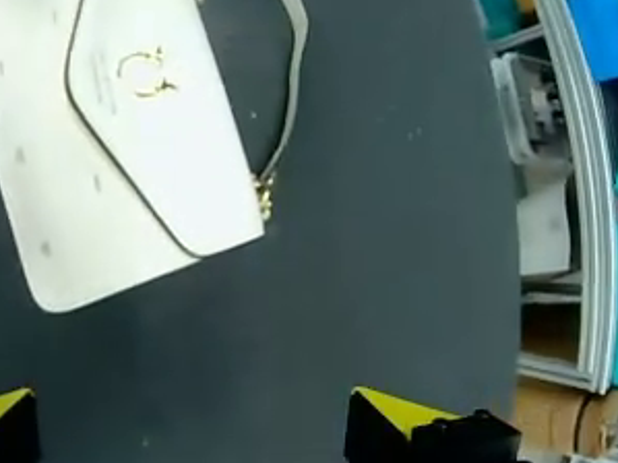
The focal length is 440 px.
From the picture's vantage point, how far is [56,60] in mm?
171

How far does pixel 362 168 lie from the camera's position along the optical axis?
1.114 feet

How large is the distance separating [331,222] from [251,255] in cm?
6.9

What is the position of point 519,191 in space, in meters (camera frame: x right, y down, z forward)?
(0.678, -0.122, 1.270)

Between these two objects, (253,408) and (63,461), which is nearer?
(63,461)

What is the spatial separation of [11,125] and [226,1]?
7.35 inches

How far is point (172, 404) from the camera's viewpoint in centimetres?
25.4

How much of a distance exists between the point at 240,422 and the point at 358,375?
4.06 inches

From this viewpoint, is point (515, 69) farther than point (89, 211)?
Yes

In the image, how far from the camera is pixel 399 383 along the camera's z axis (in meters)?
0.36

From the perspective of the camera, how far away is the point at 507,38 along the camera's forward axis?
1485mm

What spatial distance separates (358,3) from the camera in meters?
0.35

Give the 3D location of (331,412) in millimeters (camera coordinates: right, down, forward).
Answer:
(23, 139, 321)

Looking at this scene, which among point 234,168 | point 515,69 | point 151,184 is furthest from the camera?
point 515,69

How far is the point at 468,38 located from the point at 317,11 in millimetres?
214

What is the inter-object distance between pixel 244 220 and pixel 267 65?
13.3 cm

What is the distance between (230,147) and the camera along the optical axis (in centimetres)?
22.2

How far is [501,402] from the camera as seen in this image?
1.504ft

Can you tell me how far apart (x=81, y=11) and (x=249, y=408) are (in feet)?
0.88

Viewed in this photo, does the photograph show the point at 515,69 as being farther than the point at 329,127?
Yes

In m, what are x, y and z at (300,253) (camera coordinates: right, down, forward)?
(-0.006, 0.015, 0.306)

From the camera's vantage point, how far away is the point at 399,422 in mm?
88

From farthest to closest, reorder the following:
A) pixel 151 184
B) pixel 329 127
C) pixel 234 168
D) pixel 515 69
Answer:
1. pixel 515 69
2. pixel 329 127
3. pixel 234 168
4. pixel 151 184
